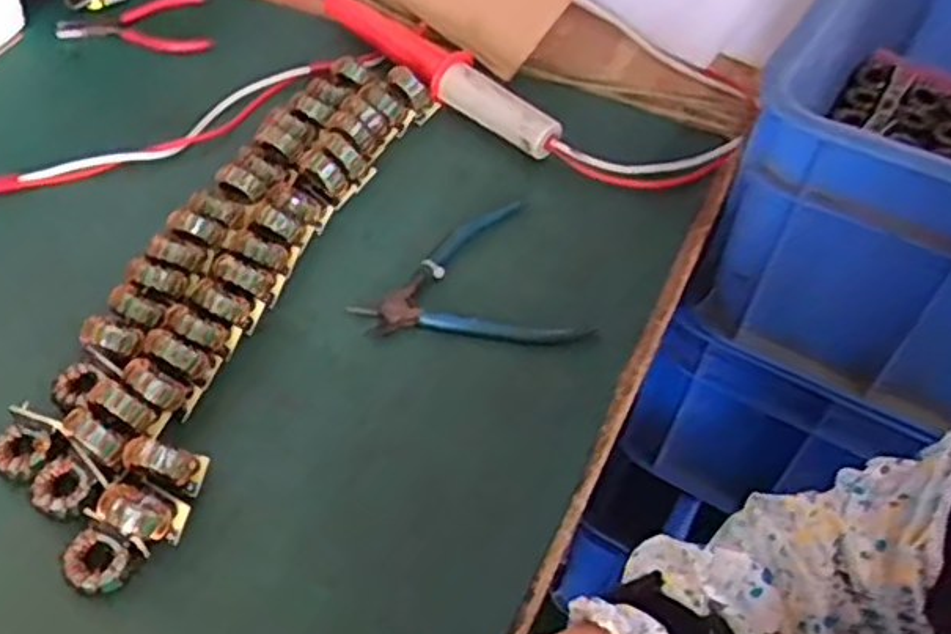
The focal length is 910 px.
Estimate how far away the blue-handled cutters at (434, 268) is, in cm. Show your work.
Edge pixels: (374, 330), (594, 330)
Actual size ≈ 14.5 cm
Apparent size = 594 − 374 = 220 px
Depth = focal length × actual size / apparent size = 910 × 14.5 / 220 = 60.0 cm
